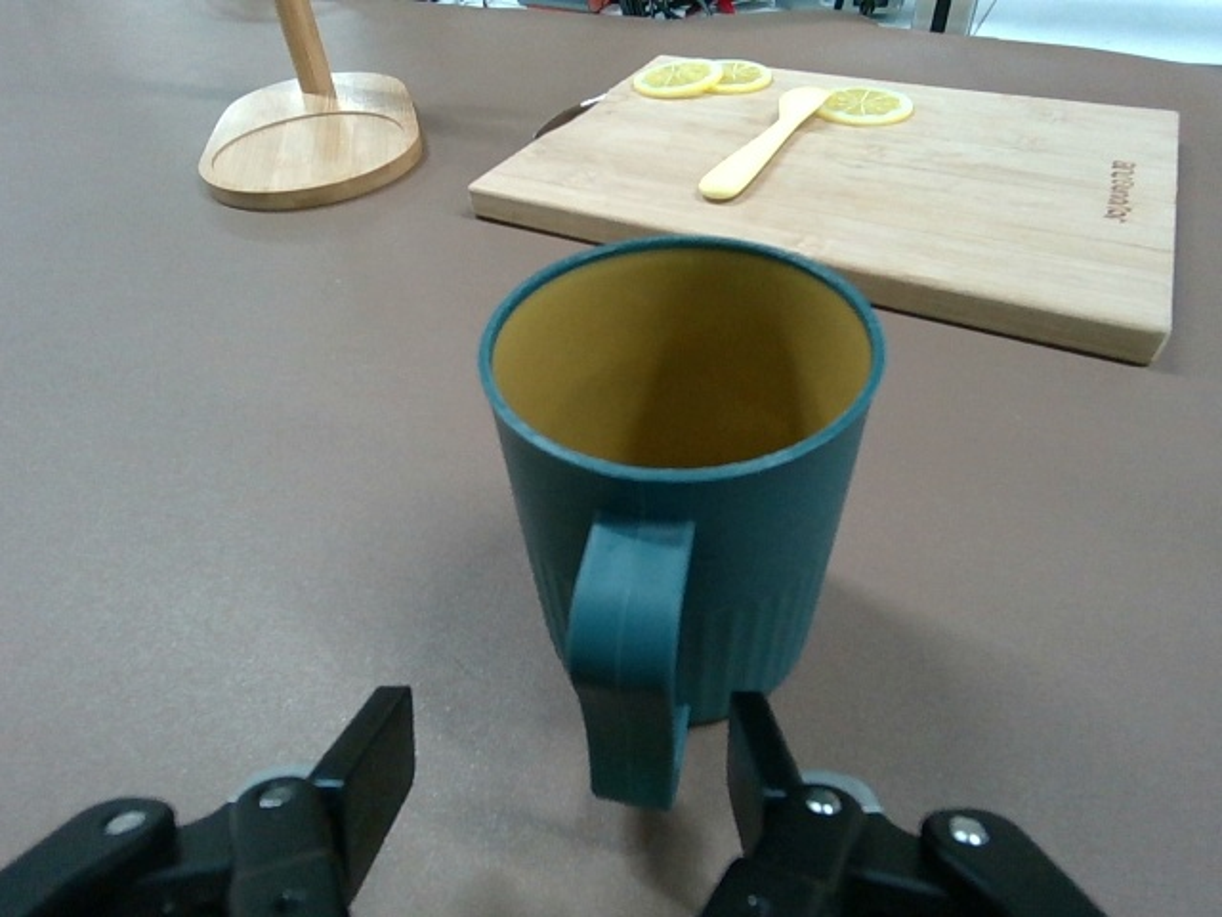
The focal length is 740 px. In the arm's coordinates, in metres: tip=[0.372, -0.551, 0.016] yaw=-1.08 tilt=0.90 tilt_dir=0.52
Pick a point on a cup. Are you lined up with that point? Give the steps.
Cup: pixel (680, 383)
Spot straight below the gripper: (580, 793)
Offset right in the image: about 0.030 m
Offset up in the image: about 0.085 m
Image right, in the arm's axes = (cos(yaw), sin(yaw)) = (cos(-1.08), sin(-1.08)) = (0.471, -0.882)
Image up, in the arm's axes = (-sin(yaw), cos(yaw)) = (0.882, 0.471)
Move = offset right * image right + offset up * image up = 0.030 * (0.471, -0.882) + 0.085 * (0.882, 0.471) = (0.089, 0.014) m
Target = tip + move = (0.372, -0.551) + (0.089, 0.014) = (0.461, -0.537) m
Length of the move = sqrt(0.089^2 + 0.014^2) = 0.090 m
Lined up (within 0.02 m)? 0.090 >= 0.02, so no
